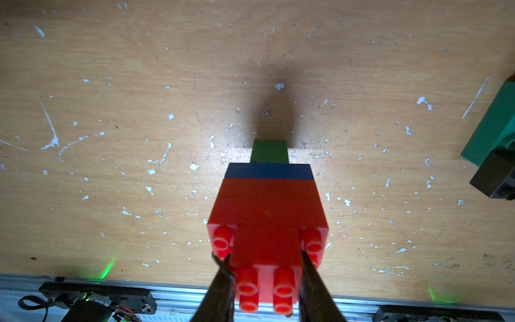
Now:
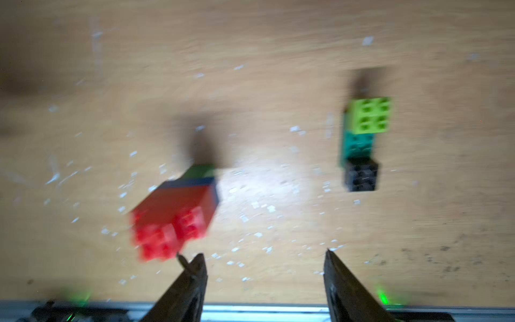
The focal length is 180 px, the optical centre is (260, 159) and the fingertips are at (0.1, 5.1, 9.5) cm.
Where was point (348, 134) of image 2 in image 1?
[512, 115]
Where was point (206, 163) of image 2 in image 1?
[278, 140]
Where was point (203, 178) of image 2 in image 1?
[291, 165]
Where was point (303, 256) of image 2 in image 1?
[366, 254]
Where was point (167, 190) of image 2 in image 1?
[247, 182]
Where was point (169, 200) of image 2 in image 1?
[264, 205]
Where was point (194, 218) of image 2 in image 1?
[322, 244]
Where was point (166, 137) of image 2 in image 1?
[224, 97]
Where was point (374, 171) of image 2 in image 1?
out of view
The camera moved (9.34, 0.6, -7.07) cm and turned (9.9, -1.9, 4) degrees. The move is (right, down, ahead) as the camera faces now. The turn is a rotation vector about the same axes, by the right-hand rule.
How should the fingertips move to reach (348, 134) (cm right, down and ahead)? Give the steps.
In image 1: (512, 115)
Lens distortion: small
Without the rotation = (512, 115) rotated by (-9.9, 1.9, -4) degrees = (518, 128)
Shift in x = 518 - 348 = 170 px
Pixels from centre = 518 - 260 = 258 px
Depth = (focal length · move right - pixels from centre · move ahead) / shift = (180 · 9.34 - 258 · (-7.07)) / 170 = (1681.2 - (-1824.06)) / 170 = 3505.26 / 170 = 20.6 cm
Right of the camera ≈ 10.0 cm
Down from the camera ≈ -2.7 cm
From the fingertips = (right, down, depth) - fingertips = (10.0, -2.7, 20.6) - (0.1, 5.1, 9.5) = (9.9, -7.8, 11.1) cm
If I closed now, would that point be between the fingertips? no
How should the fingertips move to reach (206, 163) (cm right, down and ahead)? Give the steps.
In image 1: (278, 140)
Lens distortion: small
Without the rotation = (278, 140) rotated by (-9.9, 1.9, -4) degrees = (284, 170)
Shift in x = 284 - 206 = 78 px
Pixels from centre = 284 - 260 = 24 px
Depth = (focal length · move right - pixels from centre · move ahead) / shift = (180 · 9.34 - 24 · (-7.07)) / 78 = (1681.2 - (-169.68)) / 78 = 1850.88 / 78 = 23.7 cm
Right of the camera = (x - centre x) · depth / focal length = (206 - 260) · 23.7 / 180 = -7.1 cm
Down from the camera = (y - centre y) · depth / focal length = (163 - 159) · 23.7 / 180 = 0.5 cm
From the fingertips = (right, down, depth) - fingertips = (-7.1, 0.5, 23.7) - (0.1, 5.1, 9.5) = (-7.2, -4.6, 14.2) cm
If I closed now, would that point be between the fingertips? no
